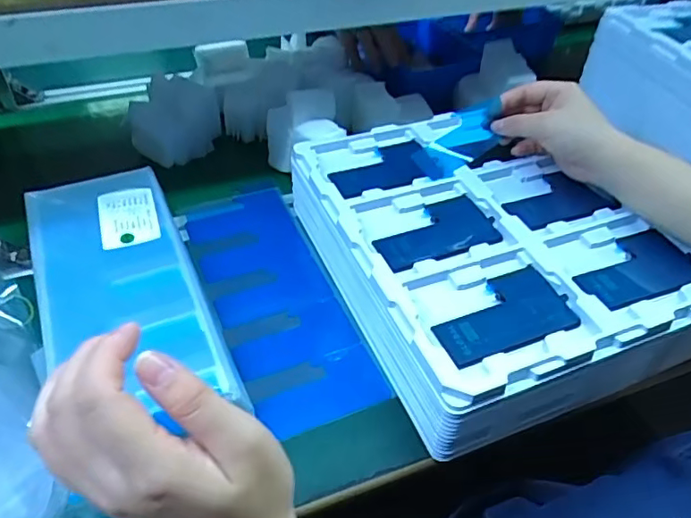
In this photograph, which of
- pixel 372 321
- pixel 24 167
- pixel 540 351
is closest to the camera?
pixel 540 351

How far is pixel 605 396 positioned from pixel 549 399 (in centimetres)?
7.6

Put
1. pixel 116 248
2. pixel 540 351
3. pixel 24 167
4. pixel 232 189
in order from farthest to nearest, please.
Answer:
pixel 24 167
pixel 232 189
pixel 116 248
pixel 540 351

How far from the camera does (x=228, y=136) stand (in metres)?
0.716

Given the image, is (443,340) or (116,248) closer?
(443,340)

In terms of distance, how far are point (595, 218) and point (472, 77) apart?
12.90 inches

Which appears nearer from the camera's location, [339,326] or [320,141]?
[339,326]

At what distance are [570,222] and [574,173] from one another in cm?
5.8

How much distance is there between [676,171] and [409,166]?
228mm

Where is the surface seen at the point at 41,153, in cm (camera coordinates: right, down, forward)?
(-43.5, -15.2, 79.9)

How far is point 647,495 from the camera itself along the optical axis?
0.241 m

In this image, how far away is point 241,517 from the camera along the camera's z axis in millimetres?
241

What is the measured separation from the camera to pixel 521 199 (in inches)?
20.33

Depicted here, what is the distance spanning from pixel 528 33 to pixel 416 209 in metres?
0.530

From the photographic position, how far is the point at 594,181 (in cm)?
50.7

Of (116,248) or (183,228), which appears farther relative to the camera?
(183,228)

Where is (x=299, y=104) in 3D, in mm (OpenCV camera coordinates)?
(-50, -171, 612)

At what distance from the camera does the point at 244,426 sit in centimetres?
24.3

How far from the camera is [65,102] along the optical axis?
771mm

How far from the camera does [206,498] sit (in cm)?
23.0

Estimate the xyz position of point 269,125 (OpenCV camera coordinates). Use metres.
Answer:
(-0.087, -0.153, 0.637)

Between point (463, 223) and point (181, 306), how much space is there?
251 millimetres

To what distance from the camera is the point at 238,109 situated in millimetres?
807
